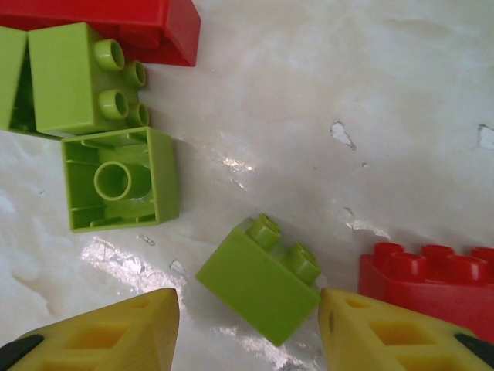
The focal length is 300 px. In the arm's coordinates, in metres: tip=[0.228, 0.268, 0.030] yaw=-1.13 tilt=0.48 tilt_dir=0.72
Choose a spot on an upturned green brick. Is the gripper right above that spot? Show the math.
Upturned green brick: pixel (120, 178)
Going straight down, the gripper lands at: (249, 303)
Offset right in the image ~ -0.052 m
Offset up in the image ~ 0.040 m
Image right, in the arm's axes = (cos(yaw), sin(yaw)) = (cos(-1.13), sin(-1.13)) = (0.427, -0.904)
Image up, in the arm's axes = (-sin(yaw), cos(yaw)) = (0.904, 0.427)
Move = offset right * image right + offset up * image up = -0.052 * (0.427, -0.904) + 0.040 * (0.904, 0.427) = (0.014, 0.064) m
Goal = tip + move = (0.228, 0.268) + (0.014, 0.064) = (0.242, 0.332) m
Length of the move = sqrt(0.014**2 + 0.064**2) = 0.066 m
Lined up (within 0.02 m)? 0.066 >= 0.02, so no
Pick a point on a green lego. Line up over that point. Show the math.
Green lego: pixel (258, 279)
Going straight down, the gripper lands at: (249, 303)
Offset right in the image ~ 0.004 m
Offset up in the image ~ 0.010 m
Image right, in the arm's axes = (cos(yaw), sin(yaw)) = (cos(-1.13), sin(-1.13)) = (0.427, -0.904)
Image up, in the arm's axes = (-sin(yaw), cos(yaw)) = (0.904, 0.427)
Move = offset right * image right + offset up * image up = 0.004 * (0.427, -0.904) + 0.010 * (0.904, 0.427) = (0.011, 0.001) m
Goal = tip + move = (0.228, 0.268) + (0.011, 0.001) = (0.239, 0.269) m
Length of the move = sqrt(0.011**2 + 0.001**2) = 0.011 m
Lined up already (within 0.02 m)? 0.011 < 0.02, so yes
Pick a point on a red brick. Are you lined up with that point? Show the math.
Red brick: pixel (116, 23)
Going straight down, the gripper lands at: (249, 303)
Offset right in the image ~ -0.038 m
Offset up in the image ~ 0.085 m
Image right, in the arm's axes = (cos(yaw), sin(yaw)) = (cos(-1.13), sin(-1.13)) = (0.427, -0.904)
Image up, in the arm's axes = (-sin(yaw), cos(yaw)) = (0.904, 0.427)
Move = offset right * image right + offset up * image up = -0.038 * (0.427, -0.904) + 0.085 * (0.904, 0.427) = (0.061, 0.071) m
Goal = tip + move = (0.228, 0.268) + (0.061, 0.071) = (0.289, 0.339) m
Length of the move = sqrt(0.061**2 + 0.071**2) = 0.094 m
Lined up (within 0.02 m)? 0.094 >= 0.02, so no
